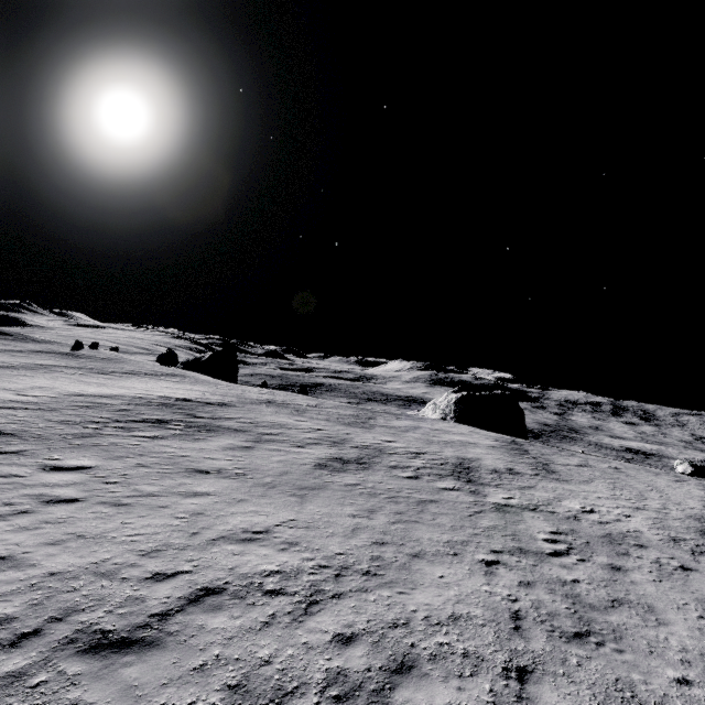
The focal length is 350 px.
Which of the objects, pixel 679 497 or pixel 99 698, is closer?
pixel 99 698

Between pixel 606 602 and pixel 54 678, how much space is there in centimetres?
1201

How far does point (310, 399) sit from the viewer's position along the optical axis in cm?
4516

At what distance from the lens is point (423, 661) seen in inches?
253

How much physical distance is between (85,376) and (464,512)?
126 ft

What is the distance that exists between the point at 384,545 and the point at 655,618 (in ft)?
22.9

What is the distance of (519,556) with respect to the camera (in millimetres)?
11289

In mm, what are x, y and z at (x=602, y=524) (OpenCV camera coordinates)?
(11010, 7607, 15555)

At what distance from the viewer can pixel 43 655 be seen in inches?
212

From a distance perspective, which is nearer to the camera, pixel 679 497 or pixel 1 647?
pixel 1 647

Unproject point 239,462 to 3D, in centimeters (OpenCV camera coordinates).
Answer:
(-537, 521, 1677)

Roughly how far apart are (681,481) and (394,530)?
96.1 feet

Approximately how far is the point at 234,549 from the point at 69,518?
15.0 feet

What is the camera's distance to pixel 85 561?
307 inches

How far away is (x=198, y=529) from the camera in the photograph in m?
9.95

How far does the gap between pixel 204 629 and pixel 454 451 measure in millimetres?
23338

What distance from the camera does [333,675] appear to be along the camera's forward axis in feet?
19.1

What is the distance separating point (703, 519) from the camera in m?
18.4

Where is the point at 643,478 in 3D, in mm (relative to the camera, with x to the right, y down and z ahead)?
(22020, 9532, 26641)

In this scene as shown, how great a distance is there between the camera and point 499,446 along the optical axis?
3161cm

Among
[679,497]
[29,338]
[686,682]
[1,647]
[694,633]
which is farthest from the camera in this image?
[29,338]

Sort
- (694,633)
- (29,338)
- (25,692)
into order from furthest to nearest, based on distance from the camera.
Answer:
(29,338)
(694,633)
(25,692)

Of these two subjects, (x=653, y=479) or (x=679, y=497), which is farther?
(x=653, y=479)
